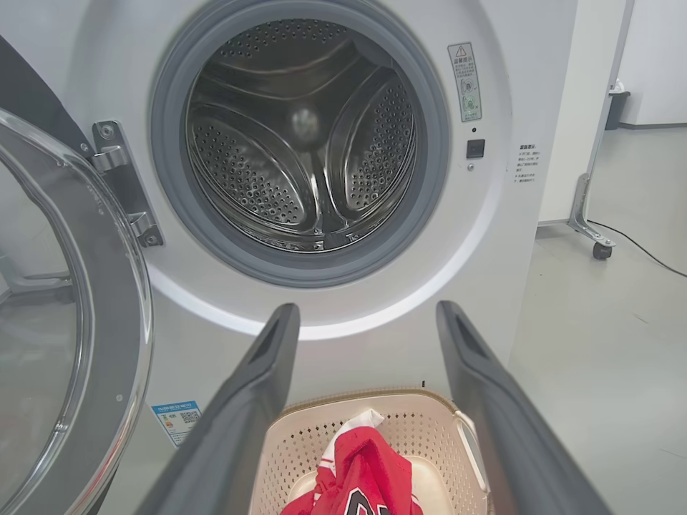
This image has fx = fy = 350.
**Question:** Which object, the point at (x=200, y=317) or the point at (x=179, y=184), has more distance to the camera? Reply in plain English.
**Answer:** The point at (x=200, y=317) is deeper.

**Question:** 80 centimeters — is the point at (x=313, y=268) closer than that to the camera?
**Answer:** yes

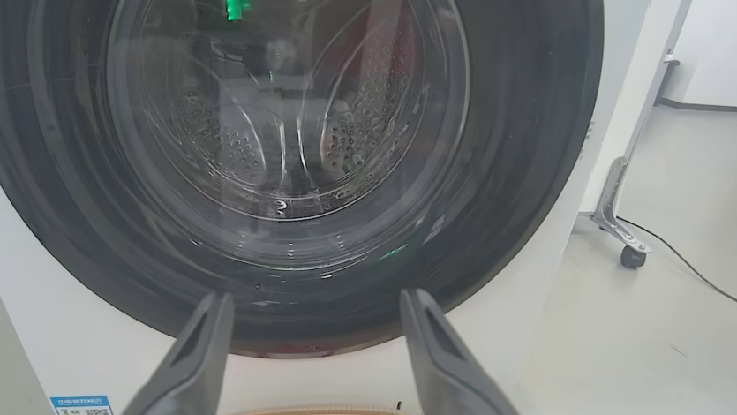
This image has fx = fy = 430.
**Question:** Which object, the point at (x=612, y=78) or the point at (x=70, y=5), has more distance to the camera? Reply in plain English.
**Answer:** The point at (x=612, y=78) is deeper.

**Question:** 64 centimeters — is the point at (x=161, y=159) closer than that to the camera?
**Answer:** yes

